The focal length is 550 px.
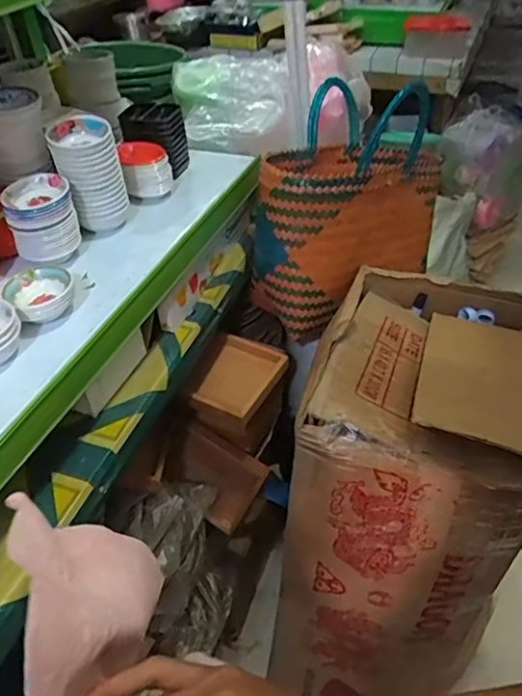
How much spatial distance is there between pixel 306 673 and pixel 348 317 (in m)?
0.743

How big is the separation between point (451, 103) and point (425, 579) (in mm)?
1788

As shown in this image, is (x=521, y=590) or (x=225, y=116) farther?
(x=521, y=590)

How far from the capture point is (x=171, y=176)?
0.919m

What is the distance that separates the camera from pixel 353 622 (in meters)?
0.921

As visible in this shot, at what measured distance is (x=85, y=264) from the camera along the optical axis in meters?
0.789

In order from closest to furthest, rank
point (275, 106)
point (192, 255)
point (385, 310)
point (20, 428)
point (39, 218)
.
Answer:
point (20, 428), point (39, 218), point (192, 255), point (385, 310), point (275, 106)

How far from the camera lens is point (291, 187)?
86.6cm

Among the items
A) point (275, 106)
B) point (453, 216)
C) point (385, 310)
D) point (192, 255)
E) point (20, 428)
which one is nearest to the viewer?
point (20, 428)

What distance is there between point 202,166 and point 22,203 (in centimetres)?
34.4

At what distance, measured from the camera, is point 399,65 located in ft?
6.626

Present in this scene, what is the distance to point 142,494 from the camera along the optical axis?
0.907 metres

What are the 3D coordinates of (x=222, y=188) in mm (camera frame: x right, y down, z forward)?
(-62, -260, 891)

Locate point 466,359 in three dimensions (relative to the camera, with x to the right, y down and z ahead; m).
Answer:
(0.310, 0.017, 0.825)

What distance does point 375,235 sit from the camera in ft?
3.143

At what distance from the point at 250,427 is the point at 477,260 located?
4.736 ft

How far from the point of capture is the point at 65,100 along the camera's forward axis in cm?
98.8

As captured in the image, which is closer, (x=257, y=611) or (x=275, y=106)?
(x=275, y=106)

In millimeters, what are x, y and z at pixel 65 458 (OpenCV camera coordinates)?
(-250, 141, 701)

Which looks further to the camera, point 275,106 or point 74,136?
point 275,106

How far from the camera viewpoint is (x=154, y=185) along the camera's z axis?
900 mm

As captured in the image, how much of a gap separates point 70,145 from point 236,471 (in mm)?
632

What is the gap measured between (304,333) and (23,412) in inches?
21.17
